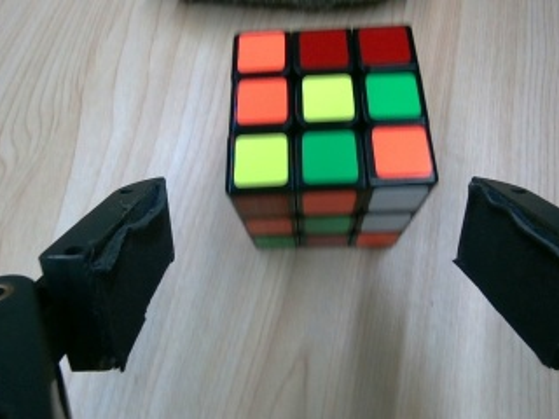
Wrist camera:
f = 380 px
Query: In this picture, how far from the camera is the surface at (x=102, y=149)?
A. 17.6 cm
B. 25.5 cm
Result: A.
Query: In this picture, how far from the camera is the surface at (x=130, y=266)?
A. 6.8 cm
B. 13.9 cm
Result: A.
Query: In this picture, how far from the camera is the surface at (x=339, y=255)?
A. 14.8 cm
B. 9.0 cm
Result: A.
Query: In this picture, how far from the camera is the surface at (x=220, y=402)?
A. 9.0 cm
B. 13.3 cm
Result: B.
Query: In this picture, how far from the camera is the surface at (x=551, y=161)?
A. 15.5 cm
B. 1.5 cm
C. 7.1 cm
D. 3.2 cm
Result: A.
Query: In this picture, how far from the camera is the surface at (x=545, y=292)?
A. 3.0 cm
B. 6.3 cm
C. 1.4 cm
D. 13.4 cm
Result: B.
